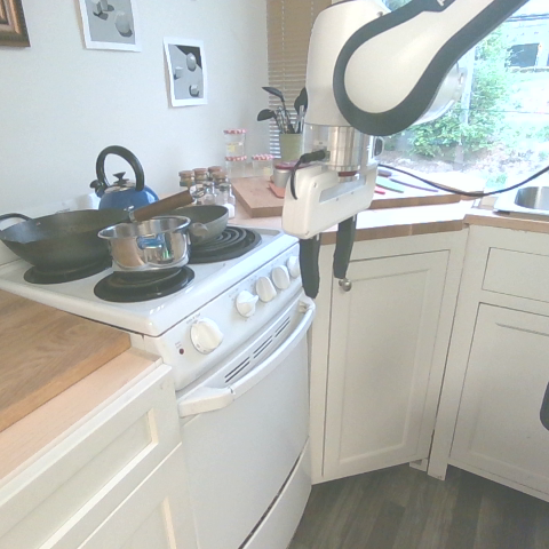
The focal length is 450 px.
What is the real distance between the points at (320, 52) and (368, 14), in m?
0.061
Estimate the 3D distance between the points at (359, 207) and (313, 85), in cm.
18.9
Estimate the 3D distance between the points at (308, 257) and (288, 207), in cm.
8.7
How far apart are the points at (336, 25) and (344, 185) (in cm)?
18.7
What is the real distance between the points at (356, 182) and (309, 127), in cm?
11.4
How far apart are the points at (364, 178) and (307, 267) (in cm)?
15.6
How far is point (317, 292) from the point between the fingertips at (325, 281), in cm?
4.6
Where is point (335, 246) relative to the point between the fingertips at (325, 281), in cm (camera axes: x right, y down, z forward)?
1.9, -5.3, 1.7
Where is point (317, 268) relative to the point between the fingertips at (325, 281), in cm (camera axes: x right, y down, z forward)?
-2.1, -1.9, -5.7
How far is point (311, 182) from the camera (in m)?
0.520
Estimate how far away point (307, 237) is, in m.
0.574
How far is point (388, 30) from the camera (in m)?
0.396
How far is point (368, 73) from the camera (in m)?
0.406
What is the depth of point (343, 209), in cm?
60.2
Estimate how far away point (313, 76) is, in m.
0.526
